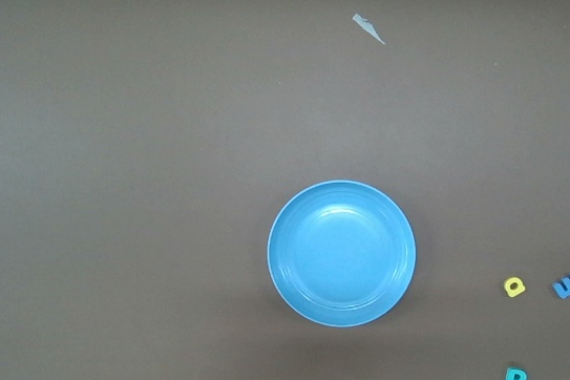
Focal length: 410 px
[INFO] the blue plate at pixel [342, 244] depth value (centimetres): 56.1
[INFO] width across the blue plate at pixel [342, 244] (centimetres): 19.6
